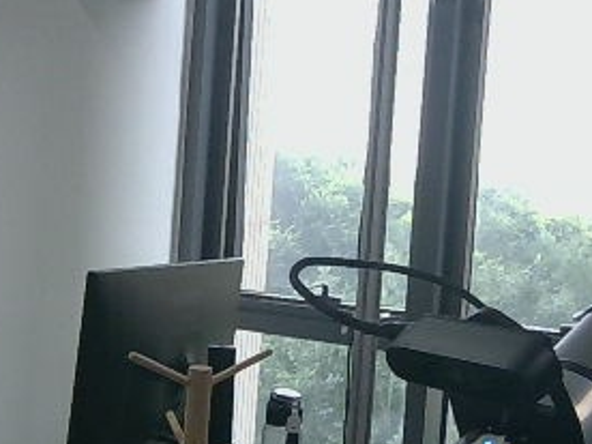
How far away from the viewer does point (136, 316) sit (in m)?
1.306

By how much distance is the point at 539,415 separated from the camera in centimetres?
48.8

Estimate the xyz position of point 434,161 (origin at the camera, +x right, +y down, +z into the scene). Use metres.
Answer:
(0.421, -0.183, 3.033)

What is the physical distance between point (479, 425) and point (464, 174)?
2542 millimetres

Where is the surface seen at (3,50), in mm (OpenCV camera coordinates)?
(-750, -440, 2578)

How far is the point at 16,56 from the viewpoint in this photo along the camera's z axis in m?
2.619

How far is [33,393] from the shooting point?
2805 millimetres

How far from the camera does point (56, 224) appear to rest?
9.293 feet

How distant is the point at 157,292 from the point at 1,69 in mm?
1419

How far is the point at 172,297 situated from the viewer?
1.416 metres

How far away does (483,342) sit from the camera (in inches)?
18.62

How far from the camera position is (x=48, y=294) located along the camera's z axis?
111.12 inches

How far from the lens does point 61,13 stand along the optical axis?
276.2 cm

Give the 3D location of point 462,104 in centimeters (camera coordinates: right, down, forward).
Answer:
(50.1, -35.6, 300.7)

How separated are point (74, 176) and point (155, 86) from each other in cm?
47.0
